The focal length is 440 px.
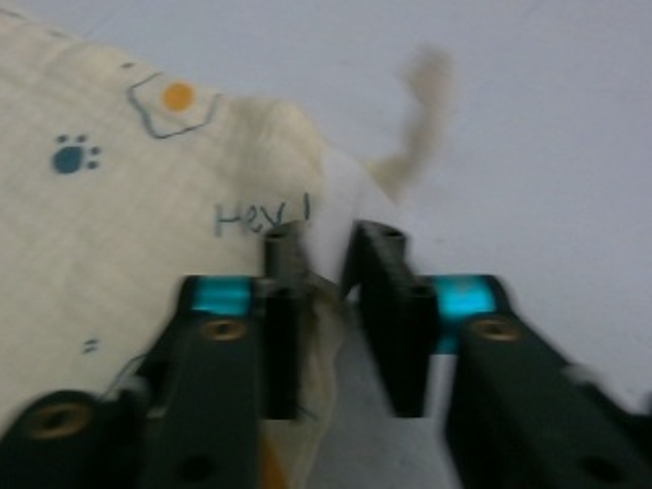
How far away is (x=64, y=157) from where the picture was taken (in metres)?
0.129

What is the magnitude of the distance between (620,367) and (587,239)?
3.3 centimetres

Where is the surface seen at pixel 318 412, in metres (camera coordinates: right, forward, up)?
(-0.002, 0.092, -0.035)

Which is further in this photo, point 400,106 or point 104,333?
point 400,106

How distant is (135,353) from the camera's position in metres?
0.091

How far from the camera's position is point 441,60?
0.495 feet

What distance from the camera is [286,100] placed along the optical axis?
139 mm

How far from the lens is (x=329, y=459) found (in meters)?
0.094

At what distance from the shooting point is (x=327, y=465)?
0.091m

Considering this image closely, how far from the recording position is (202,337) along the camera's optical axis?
0.065 metres

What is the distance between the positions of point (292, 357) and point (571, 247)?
0.279 feet

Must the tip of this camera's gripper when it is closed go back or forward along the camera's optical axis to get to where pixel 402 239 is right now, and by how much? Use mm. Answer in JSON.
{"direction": "back", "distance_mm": 22}

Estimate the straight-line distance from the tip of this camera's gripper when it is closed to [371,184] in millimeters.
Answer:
27

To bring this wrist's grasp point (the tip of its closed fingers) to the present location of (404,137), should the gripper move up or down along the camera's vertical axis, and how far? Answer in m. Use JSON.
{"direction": "up", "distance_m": 0.041}

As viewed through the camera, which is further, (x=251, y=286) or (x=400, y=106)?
(x=400, y=106)

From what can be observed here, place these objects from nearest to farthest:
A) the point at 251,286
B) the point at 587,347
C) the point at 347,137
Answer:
the point at 251,286, the point at 587,347, the point at 347,137

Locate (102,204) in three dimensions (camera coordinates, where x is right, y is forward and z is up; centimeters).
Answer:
(-6.0, 11.3, 1.1)

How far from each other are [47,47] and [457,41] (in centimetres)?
14.5

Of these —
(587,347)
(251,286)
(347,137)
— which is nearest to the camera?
(251,286)

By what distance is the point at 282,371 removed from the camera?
76 mm

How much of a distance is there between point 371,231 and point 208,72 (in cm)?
9.0

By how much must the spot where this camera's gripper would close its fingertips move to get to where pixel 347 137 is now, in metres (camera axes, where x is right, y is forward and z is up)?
(0.008, 0.023, 0.041)

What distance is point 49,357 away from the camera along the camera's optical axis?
0.295 ft

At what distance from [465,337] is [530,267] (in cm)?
5.9

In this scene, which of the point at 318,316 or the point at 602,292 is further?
the point at 602,292

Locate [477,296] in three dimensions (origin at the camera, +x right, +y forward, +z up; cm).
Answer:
(2.5, 7.7, -0.9)

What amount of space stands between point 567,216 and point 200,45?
12.8cm
